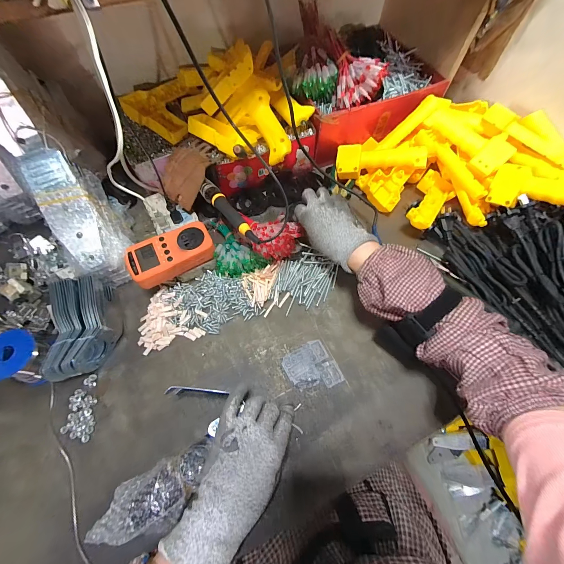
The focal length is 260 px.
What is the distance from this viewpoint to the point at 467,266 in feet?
1.436

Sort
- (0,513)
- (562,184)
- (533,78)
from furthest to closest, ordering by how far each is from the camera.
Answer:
(533,78), (562,184), (0,513)

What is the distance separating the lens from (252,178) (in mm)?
500

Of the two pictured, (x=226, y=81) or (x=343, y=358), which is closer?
(x=343, y=358)

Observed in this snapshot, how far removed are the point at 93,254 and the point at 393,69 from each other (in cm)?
66.9

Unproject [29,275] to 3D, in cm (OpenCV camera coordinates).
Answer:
(-40.5, -1.0, 42.2)

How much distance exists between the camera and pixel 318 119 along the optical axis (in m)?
0.484

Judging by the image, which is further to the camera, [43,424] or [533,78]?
[533,78]

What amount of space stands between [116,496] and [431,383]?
0.413 meters

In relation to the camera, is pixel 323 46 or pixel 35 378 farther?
pixel 323 46

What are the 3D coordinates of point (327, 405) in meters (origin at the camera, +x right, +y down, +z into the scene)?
(0.063, 0.173, 0.369)

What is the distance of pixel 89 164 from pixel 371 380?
58.7 centimetres

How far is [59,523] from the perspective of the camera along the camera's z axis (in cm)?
31.0

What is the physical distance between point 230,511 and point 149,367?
0.714 ft

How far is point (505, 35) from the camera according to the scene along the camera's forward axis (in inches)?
18.32

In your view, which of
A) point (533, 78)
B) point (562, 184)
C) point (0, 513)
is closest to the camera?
point (0, 513)

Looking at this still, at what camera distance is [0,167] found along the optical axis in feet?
1.191

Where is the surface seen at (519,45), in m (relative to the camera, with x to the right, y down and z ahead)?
(0.417, -0.414, 0.462)

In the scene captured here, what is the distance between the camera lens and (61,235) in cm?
37.1

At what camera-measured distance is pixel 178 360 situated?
394mm

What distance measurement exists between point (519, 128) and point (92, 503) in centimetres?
85.9

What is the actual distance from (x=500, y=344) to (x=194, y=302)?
39.7 cm

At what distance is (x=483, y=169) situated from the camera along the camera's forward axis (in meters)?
0.469
